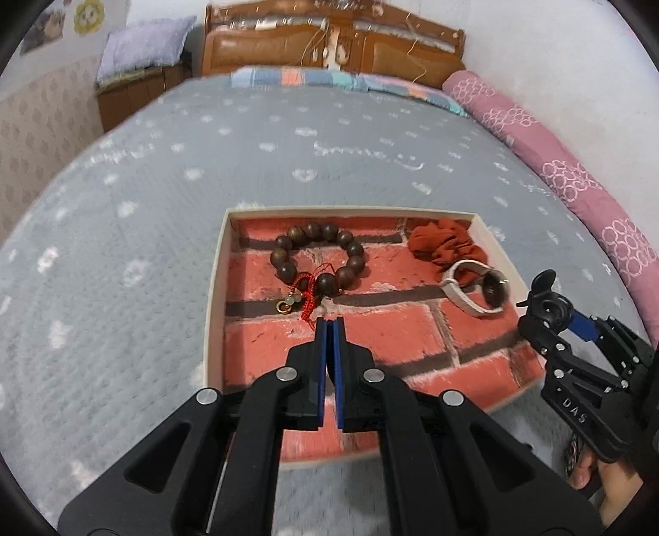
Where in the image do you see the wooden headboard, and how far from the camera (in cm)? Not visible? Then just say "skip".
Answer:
(330, 45), 114.3 centimetres
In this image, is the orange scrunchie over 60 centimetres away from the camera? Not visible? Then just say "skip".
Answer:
No
